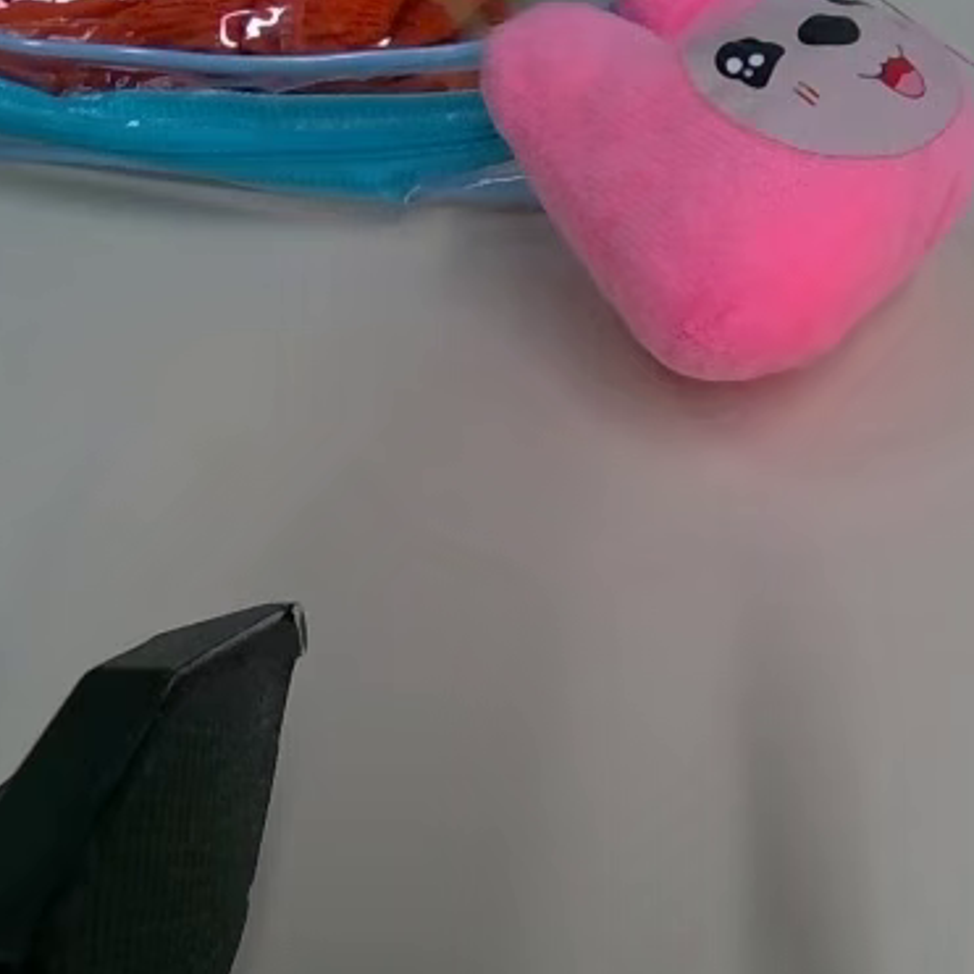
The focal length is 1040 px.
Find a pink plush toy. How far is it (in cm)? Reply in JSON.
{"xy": [749, 143], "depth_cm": 18.7}
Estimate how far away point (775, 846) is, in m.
0.16
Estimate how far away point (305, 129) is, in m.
0.23
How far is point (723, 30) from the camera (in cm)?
20.1
